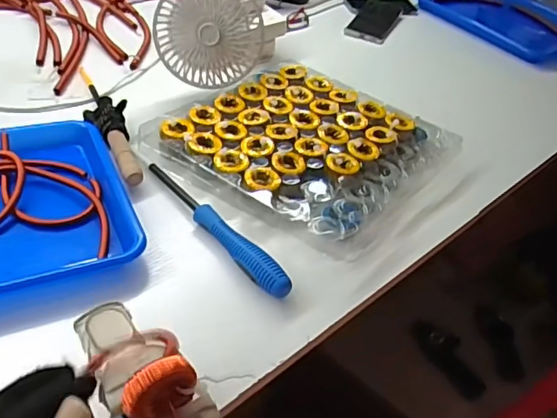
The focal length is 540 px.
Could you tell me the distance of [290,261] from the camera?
539mm

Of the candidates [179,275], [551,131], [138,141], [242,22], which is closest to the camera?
[179,275]

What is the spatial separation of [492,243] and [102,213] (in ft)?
3.540

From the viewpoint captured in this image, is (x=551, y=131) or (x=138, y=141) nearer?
(x=138, y=141)

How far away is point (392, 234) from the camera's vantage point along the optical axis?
58.9 centimetres

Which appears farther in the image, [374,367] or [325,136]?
[374,367]

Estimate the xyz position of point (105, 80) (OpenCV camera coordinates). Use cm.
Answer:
(-24.9, -18.5, 77.5)

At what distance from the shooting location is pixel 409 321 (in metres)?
1.444

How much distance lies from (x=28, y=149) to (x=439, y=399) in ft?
3.894

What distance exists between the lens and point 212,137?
0.637 metres

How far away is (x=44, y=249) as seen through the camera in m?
0.527

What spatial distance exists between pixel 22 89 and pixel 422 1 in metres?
0.815

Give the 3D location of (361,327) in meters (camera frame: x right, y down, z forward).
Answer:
(0.231, 0.328, 1.487)

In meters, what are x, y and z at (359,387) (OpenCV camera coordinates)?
(0.137, 0.300, 0.905)

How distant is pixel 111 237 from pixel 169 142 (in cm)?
14.1

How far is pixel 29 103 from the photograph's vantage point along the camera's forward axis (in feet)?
2.385

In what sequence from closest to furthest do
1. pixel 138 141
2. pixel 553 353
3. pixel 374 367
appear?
1. pixel 138 141
2. pixel 553 353
3. pixel 374 367

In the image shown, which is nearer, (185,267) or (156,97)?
(185,267)

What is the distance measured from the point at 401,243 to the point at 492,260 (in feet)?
2.922

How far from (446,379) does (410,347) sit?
0.384ft

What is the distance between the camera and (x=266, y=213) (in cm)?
58.6

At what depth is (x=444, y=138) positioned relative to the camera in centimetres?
70.4

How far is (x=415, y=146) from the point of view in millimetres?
692
